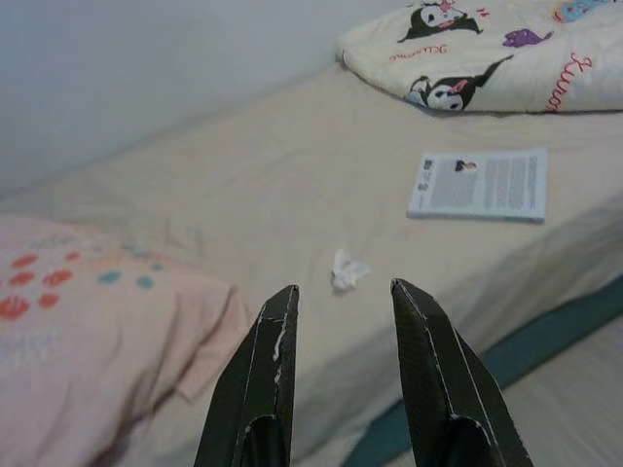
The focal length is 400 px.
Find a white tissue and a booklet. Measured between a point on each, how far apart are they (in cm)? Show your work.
White tissue: pixel (347, 271), depth ≈ 58.1 cm
Booklet: pixel (498, 185), depth ≈ 62.3 cm
Gap across the image ≈ 27.5 cm
Depth gap = 62.3 − 58.1 = 4.2 cm
Total distance = √(gap across the image² + depth gap²) = √(27.5² + 4.2²) = 27.8 cm
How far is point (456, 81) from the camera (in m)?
0.83
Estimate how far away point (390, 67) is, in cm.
98.0
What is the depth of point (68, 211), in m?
0.89
